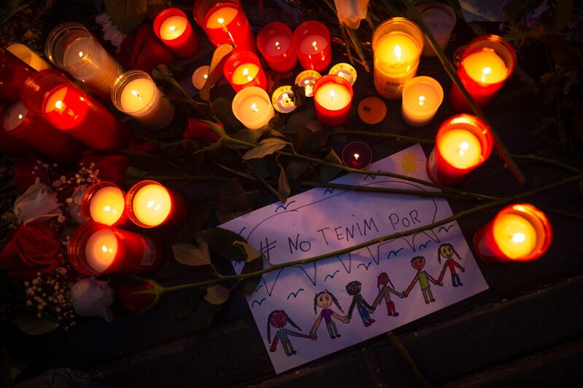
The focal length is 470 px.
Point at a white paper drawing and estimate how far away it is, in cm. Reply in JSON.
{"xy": [358, 274], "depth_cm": 50.3}
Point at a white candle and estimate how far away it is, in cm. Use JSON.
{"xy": [143, 100], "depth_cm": 53.9}
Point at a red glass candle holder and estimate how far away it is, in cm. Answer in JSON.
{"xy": [73, 111], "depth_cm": 50.2}
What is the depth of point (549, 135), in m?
0.50
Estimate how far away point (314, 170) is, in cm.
52.0
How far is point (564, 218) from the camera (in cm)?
48.4
